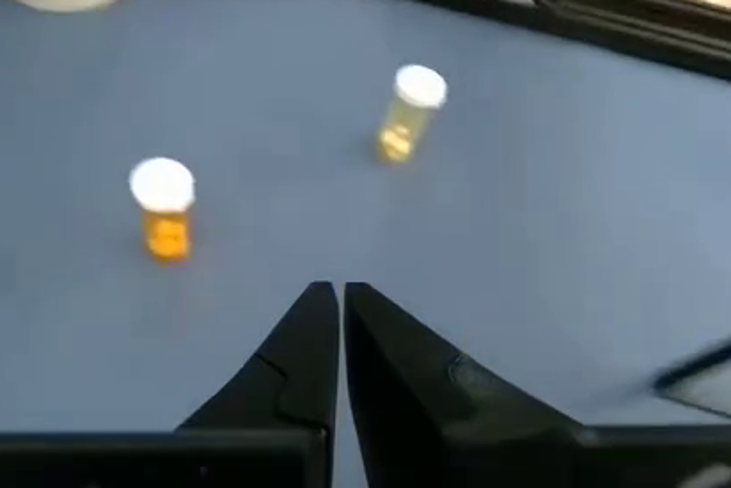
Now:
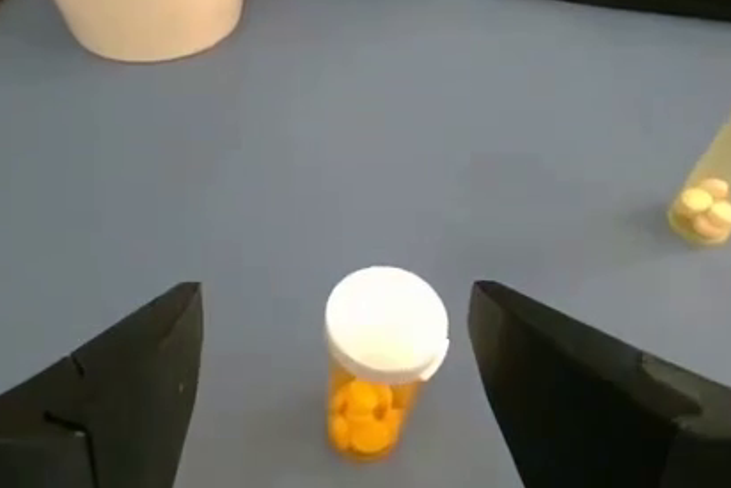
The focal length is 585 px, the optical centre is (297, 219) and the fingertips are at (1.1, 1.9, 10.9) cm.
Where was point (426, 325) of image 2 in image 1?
[184, 190]
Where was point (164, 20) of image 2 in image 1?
out of view
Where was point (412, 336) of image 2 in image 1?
[176, 194]
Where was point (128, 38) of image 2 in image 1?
out of view
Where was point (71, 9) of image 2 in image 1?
out of view
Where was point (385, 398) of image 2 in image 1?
[179, 228]
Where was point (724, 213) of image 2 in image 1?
[400, 146]
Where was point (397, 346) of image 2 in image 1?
[168, 198]
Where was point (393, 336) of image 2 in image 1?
[167, 194]
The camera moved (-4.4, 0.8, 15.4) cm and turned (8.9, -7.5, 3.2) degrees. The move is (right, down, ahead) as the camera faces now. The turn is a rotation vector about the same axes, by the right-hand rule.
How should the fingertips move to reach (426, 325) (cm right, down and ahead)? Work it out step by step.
In image 1: (184, 190)
Lens distortion: small
With the camera's turn undone = (184, 190) rotated by (-8.9, 7.5, -3.2) degrees = (263, 285)
Parallax in x = 263 - 426 = -163 px
Pixels from centre = 263 - 297 = -34 px
Depth = (focal length * move right - pixels from centre * move ahead) / parallax = (585 * (-4.4) - (-34) * 15.4) / (-163) = (-2574 - (-523.6)) / (-163) = -2050.4 / (-163) = 12.6 cm
Right of the camera = (x - centre x) * depth / focal length = (426 - 297) * 12.6 / 585 = 2.8 cm
Down from the camera = (y - centre y) * depth / focal length = (325 - 219) * 12.6 / 585 = 2.3 cm
From the fingertips = (right, down, depth) - fingertips = (2.8, 2.3, 12.6) - (1.1, 1.9, 10.9) = (1.7, 0.4, 1.7) cm
Would the fingertips close on that exact spot? maybe
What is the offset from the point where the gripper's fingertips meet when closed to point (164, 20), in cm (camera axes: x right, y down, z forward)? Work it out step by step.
In image 1: out of view, so can't triangulate
Depth by eye ~ 28.1 cm
Right of the camera = (x - centre x) * depth / focal length = (164 - 297) * 28.1 / 585 = -6.4 cm
Down from the camera = (y - centre y) * depth / focal length = (20 - 219) * 28.1 / 585 = -9.6 cm
From the fingertips = (right, down, depth) - fingertips = (-6.4, -9.6, 28.1) - (1.1, 1.9, 10.9) = (-7.5, -11.5, 17.2) cm
Would the fingertips close on that exact spot? no
